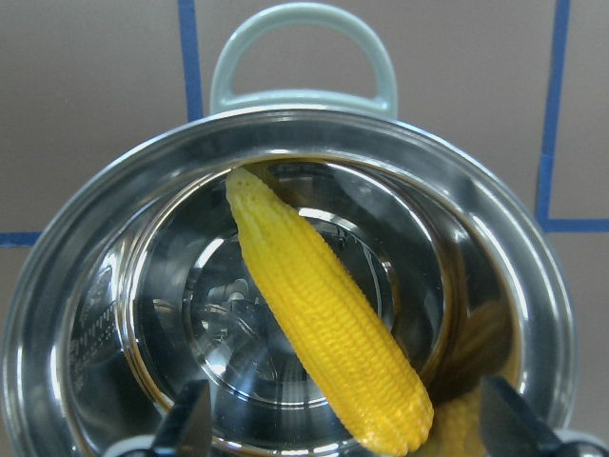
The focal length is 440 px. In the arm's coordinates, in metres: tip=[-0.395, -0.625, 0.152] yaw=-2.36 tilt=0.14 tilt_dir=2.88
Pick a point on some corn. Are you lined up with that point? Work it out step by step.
Corn: at (347, 351)
Going straight down, the gripper lands at: (323, 318)
Offset right in the picture ≈ 0.013 m
Offset up in the picture ≈ -0.018 m
Picture right, in the arm's axes = (cos(yaw), sin(yaw)) = (cos(-2.36), sin(-2.36)) = (-0.710, -0.704)
Picture up, in the arm's axes = (-sin(yaw), cos(yaw)) = (0.704, -0.710)
Move = offset right × picture right + offset up × picture up = 0.013 × (-0.710, -0.704) + (-0.018) × (0.704, -0.710) = (-0.022, 0.004) m
Goal = tip + move = (-0.395, -0.625) + (-0.022, 0.004) = (-0.417, -0.621) m
Distance to move = √((-0.022)² + 0.004²) = 0.022 m
Lined up (within 0.02 m)? 0.022 ≥ 0.02, so no
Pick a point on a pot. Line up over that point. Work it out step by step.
Pot: at (138, 302)
Going straight down, the gripper lands at: (323, 318)
Offset right in the picture ≈ -0.103 m
Offset up in the picture ≈ -0.005 m (measured parallel to the ground, though from here the point appears above the landing spot)
Picture right, in the arm's axes = (cos(yaw), sin(yaw)) = (cos(-2.36), sin(-2.36)) = (-0.710, -0.704)
Picture up, in the arm's axes = (-sin(yaw), cos(yaw)) = (0.704, -0.710)
Move = offset right × picture right + offset up × picture up = -0.103 × (-0.710, -0.704) + (-0.005) × (0.704, -0.710) = (0.070, 0.076) m
Goal = tip + move = (-0.395, -0.625) + (0.070, 0.076) = (-0.325, -0.549) m
Distance to move = √(0.070² + 0.076²) = 0.103 m
Lined up before the move (within 0.02 m)? 0.103 ≥ 0.02, so no
